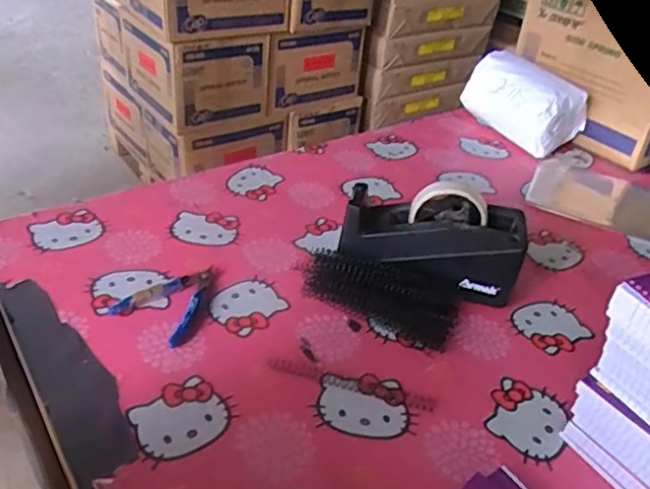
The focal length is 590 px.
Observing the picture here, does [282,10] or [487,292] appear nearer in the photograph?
[487,292]

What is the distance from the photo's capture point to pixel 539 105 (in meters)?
0.977

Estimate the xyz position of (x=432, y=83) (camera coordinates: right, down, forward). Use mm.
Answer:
(495, -740, 2711)

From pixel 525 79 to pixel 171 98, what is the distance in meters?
1.387

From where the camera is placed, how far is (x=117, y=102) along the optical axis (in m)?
2.398

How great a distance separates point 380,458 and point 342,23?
1.988m

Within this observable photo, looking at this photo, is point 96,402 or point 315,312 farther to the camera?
point 315,312

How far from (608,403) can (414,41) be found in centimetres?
229.0

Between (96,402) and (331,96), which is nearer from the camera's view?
(96,402)

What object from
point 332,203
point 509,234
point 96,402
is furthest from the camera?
point 332,203

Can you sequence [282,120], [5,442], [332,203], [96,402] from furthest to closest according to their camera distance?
[282,120]
[5,442]
[332,203]
[96,402]

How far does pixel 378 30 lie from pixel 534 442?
83.93 inches

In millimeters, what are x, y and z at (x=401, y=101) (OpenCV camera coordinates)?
(349, -656, 2700)

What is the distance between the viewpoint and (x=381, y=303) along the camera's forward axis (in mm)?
643

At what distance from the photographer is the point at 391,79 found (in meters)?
2.594

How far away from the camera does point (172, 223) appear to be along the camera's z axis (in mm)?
747

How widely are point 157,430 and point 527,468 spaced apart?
0.318 m

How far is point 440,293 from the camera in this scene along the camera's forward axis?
2.183 feet

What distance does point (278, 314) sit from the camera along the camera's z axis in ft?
2.064

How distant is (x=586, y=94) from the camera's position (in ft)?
3.233

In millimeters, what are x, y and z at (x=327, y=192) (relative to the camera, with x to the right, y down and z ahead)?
(4, -74, 843)

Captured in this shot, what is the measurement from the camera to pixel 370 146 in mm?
989

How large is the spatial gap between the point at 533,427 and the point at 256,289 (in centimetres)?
31.4
